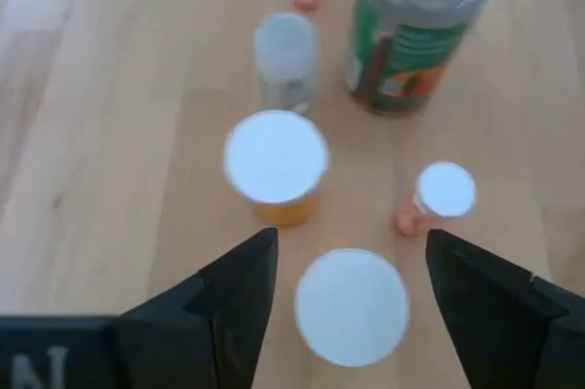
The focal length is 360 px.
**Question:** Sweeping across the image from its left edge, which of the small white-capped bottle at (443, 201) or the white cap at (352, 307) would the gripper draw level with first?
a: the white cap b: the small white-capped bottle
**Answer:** a

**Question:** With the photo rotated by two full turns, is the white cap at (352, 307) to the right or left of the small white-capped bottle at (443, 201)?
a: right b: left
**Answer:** b

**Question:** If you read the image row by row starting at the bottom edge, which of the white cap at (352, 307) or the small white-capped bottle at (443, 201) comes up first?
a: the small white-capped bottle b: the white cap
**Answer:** b

